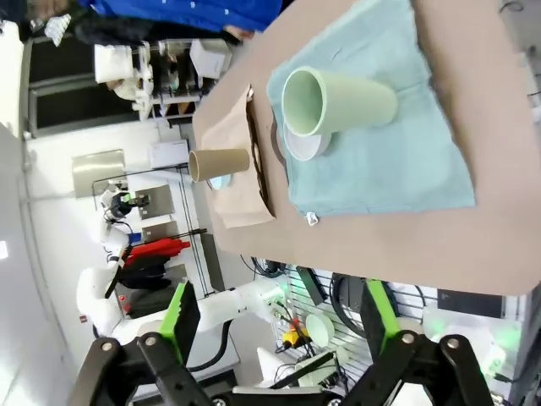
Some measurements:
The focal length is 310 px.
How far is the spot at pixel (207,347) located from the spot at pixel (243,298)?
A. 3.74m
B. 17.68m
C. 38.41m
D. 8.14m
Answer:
A
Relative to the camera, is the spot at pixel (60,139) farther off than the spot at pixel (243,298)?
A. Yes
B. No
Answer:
A
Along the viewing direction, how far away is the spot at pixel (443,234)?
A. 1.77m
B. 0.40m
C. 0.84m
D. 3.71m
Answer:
B
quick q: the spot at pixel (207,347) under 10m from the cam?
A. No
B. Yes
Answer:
B
